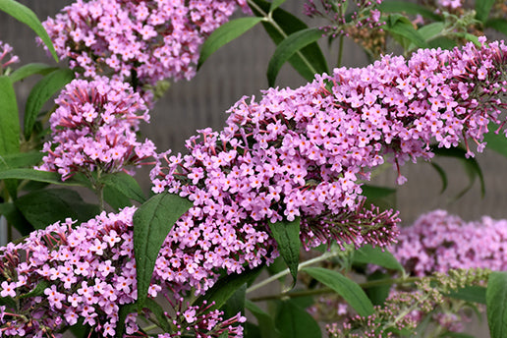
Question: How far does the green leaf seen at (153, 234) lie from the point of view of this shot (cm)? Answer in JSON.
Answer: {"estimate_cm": 52.4}

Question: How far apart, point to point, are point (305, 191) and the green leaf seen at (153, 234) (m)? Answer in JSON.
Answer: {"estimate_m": 0.071}

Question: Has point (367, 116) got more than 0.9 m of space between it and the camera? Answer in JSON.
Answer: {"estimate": false}

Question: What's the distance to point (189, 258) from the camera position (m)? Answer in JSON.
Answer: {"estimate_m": 0.548}

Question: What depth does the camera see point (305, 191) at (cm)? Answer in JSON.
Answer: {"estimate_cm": 54.6}

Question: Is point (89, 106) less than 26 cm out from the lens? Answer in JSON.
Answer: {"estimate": false}

